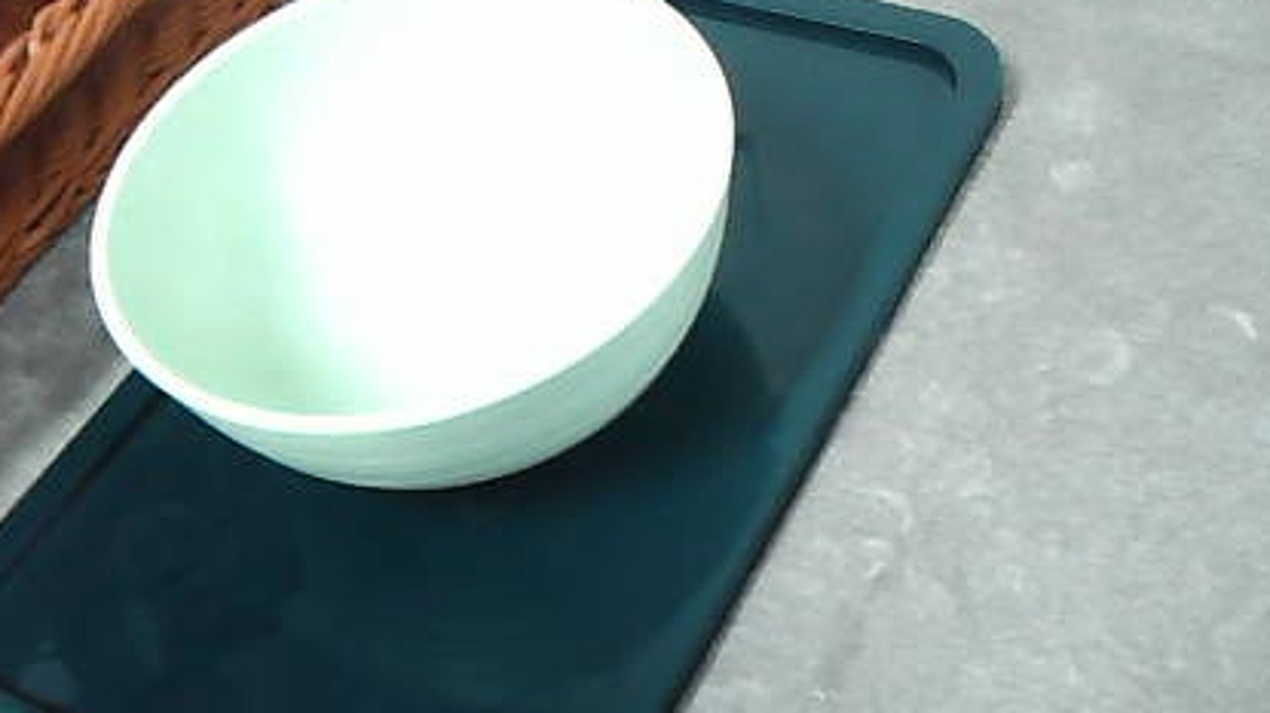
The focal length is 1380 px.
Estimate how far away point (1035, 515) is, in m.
0.291
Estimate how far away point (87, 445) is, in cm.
33.2
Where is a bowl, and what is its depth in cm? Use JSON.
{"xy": [405, 240], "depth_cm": 33.5}
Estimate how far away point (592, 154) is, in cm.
32.3
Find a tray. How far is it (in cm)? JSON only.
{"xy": [276, 662], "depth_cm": 29.3}
